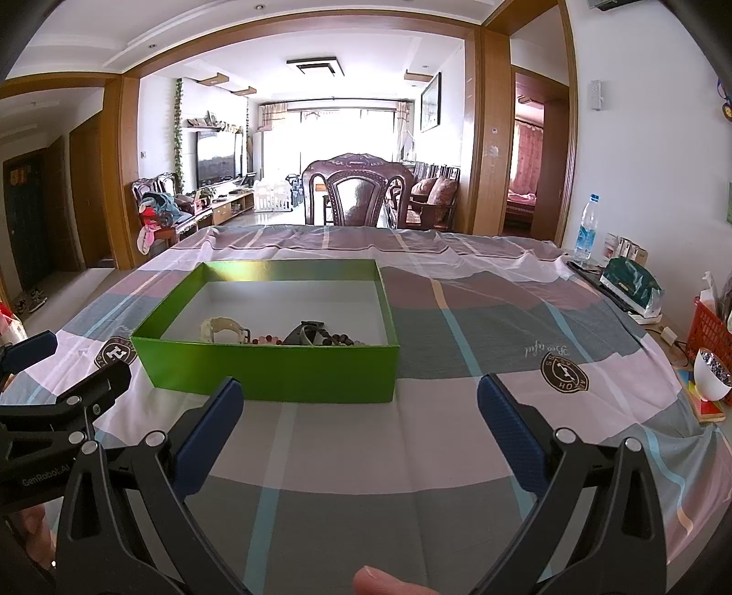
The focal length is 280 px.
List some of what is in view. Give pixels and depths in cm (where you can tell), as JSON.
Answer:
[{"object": "green box", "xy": [274, 371], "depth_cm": 24.0}, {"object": "tablecloth", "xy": [366, 457], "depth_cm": 21.4}, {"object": "jewelry", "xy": [279, 336]}]

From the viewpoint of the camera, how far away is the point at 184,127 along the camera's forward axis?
2.880m

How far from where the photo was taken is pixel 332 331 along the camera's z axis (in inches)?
14.70

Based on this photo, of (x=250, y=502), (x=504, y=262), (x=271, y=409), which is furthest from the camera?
(x=504, y=262)

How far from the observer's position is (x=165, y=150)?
2.714m

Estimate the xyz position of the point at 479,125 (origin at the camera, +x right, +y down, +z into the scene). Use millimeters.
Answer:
(947, -1394, 1824)

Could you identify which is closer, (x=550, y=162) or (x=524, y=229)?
(x=550, y=162)

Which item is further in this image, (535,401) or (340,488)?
(535,401)

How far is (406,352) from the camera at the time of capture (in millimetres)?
345

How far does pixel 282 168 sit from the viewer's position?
5302 mm

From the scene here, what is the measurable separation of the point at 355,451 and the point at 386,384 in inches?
2.76

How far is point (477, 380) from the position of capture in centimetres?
29.9

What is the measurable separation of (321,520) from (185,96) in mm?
4688

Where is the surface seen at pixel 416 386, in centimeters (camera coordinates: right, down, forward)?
(5.9, 9.7, 29.3)

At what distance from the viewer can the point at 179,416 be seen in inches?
8.95

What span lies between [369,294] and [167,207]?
309.0 cm

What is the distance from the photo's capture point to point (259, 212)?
4.572 metres

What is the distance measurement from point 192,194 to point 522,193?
598.4cm
